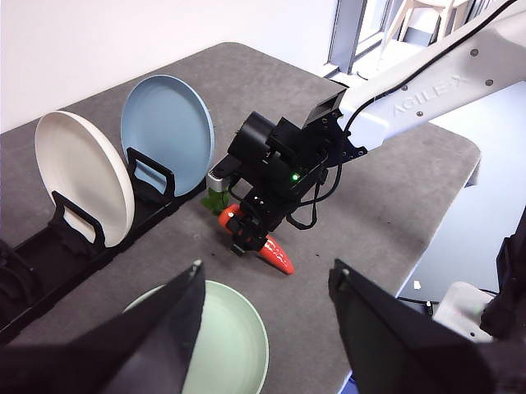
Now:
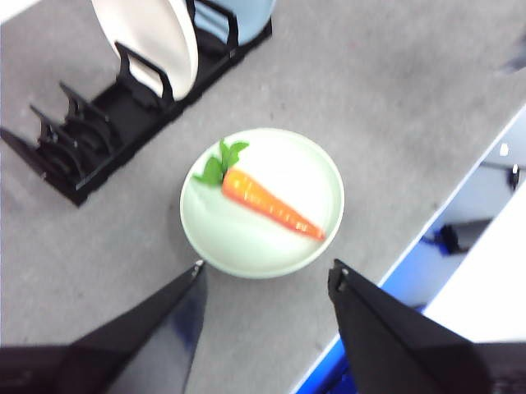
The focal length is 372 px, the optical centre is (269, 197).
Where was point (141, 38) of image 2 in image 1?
[80, 190]
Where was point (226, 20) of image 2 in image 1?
[164, 176]
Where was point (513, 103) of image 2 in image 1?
[411, 257]
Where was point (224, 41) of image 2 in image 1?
[162, 192]
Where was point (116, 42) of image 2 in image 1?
[53, 191]
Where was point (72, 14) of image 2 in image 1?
[13, 159]
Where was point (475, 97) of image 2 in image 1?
[380, 250]
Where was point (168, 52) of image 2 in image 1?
[106, 204]
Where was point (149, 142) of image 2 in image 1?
[73, 290]
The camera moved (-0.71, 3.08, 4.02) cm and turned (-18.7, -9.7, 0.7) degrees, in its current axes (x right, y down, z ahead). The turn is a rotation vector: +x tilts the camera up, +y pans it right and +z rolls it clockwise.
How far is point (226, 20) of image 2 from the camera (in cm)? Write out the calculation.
Same point in image 1: (164, 176)
Lens distortion: small
Corrected for the turn = (164, 176) rotated by (18.7, 9.7, -0.7) degrees = (224, 51)
Shift in y = 51 - 20 = 31 px
Pixels from centre = 51 - 197 = -146 px
Depth = (focal length * move down - pixels from centre * move ahead) / shift = (372 * 3.08 - (-146) * 4.02) / 31 = (1145.76 - (-586.92)) / 31 = 1732.68 / 31 = 55.9 cm
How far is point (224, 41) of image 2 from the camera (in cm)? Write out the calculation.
Same point in image 1: (162, 192)
Lens distortion: small
Corrected for the turn = (162, 192) rotated by (18.7, 9.7, -0.7) degrees = (223, 69)
Shift in y = 69 - 41 = 28 px
Pixels from centre = 69 - 197 = -128 px
Depth = (focal length * move down - pixels from centre * move ahead) / shift = (372 * 3.08 - (-128) * 4.02) / 28 = (1145.76 - (-514.56)) / 28 = 1660.32 / 28 = 59.3 cm
